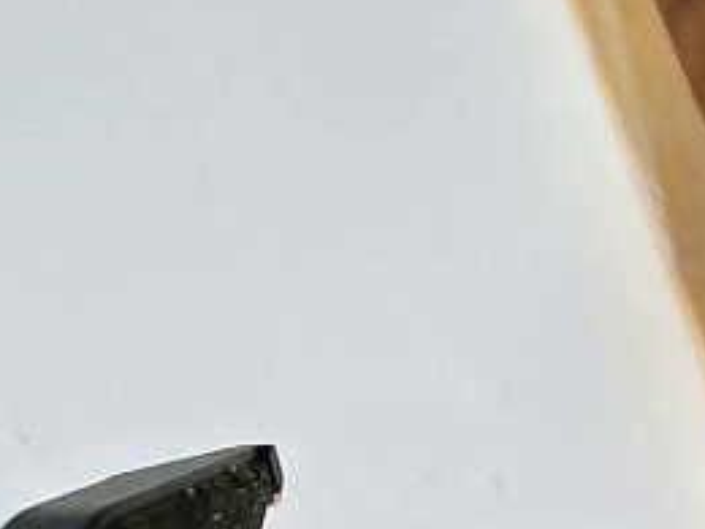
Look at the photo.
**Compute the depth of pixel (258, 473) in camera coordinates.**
9.9 centimeters.

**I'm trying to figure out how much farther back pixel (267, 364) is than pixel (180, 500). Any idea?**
7.8 centimeters.

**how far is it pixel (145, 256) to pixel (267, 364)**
3.5 centimeters.

